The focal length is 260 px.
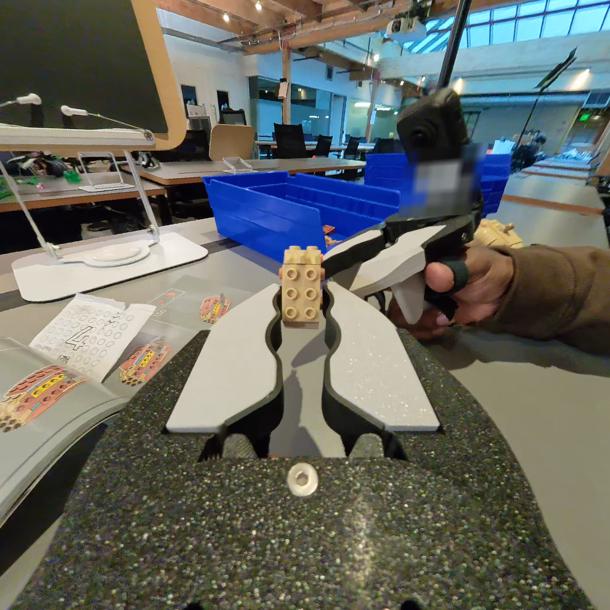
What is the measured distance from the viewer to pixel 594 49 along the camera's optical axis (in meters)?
4.481

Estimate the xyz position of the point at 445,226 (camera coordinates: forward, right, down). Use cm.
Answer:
(18.2, 10.0, -5.6)

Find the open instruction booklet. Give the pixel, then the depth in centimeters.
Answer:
[43,389], 15.1 centimeters

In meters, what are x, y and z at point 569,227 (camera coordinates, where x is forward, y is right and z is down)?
(0.943, 0.975, -0.284)

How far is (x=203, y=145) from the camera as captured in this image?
2.252 metres

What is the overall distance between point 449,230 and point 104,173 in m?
2.267

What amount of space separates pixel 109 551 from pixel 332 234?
540 mm

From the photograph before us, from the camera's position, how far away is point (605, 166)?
3.627 metres

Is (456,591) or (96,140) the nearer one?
(456,591)

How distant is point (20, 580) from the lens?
0.384ft

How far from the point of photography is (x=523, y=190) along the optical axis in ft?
5.235

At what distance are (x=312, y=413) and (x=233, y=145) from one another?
2.075m

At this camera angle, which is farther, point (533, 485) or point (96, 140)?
point (96, 140)

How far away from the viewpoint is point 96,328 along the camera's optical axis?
225 mm

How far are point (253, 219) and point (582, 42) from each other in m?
7.884

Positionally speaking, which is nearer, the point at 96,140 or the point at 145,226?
the point at 96,140

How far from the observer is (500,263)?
22.1 cm

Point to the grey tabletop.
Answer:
(528, 412)

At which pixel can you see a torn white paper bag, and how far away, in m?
[85,330], 0.225 m

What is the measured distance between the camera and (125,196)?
1336 millimetres
